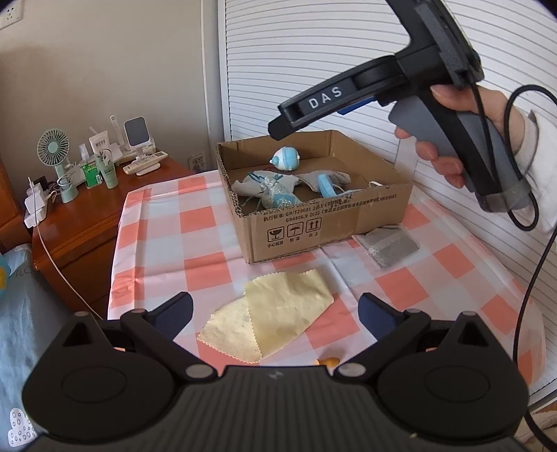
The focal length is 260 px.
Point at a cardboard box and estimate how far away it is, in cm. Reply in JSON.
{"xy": [323, 222], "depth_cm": 30.7}
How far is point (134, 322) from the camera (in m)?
0.078
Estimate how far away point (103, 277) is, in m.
0.528
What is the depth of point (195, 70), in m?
0.815
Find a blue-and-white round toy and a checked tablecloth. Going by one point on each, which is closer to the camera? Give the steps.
Blue-and-white round toy: at (285, 160), depth ≈ 44.5 cm
Checked tablecloth: at (163, 243), depth ≈ 34.5 cm
Compare the depths: 34.5 < 44.5
Closer: checked tablecloth
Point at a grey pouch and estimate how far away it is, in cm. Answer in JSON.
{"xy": [386, 245], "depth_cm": 31.8}
